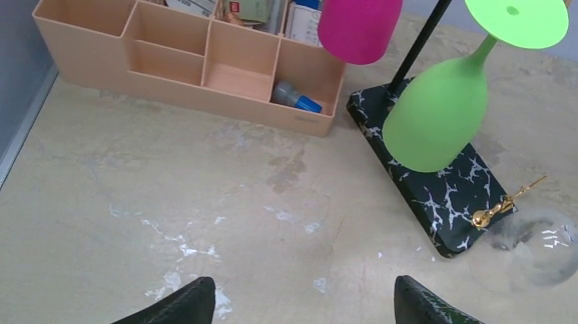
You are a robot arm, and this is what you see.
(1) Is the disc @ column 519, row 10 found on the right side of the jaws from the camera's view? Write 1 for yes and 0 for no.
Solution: 1
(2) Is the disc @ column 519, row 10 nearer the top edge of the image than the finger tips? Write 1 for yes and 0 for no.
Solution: 1.
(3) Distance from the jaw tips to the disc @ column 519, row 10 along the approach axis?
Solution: About 19.4cm along the axis.
